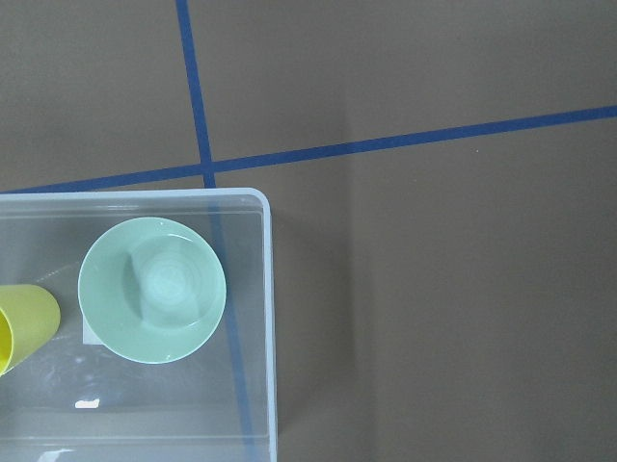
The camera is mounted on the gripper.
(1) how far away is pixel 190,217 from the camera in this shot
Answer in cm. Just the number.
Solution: 40.2
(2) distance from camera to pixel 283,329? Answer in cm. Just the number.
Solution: 40.8
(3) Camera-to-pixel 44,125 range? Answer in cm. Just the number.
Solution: 39.9
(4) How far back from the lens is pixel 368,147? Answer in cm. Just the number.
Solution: 39.8
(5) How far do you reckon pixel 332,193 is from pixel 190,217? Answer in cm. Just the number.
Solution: 12.9
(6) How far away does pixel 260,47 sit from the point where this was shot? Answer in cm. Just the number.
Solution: 39.3
